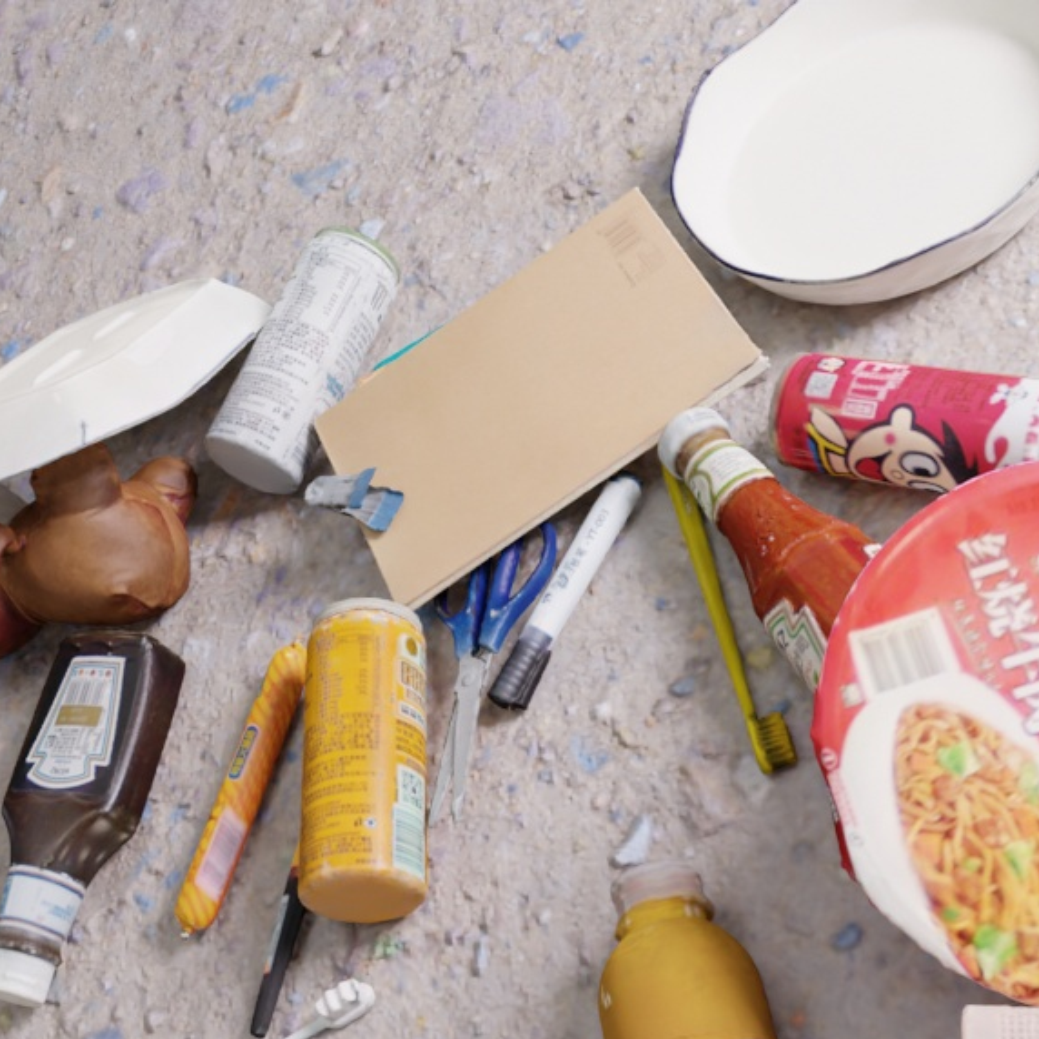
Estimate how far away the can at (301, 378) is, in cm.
92.8
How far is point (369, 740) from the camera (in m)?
0.746
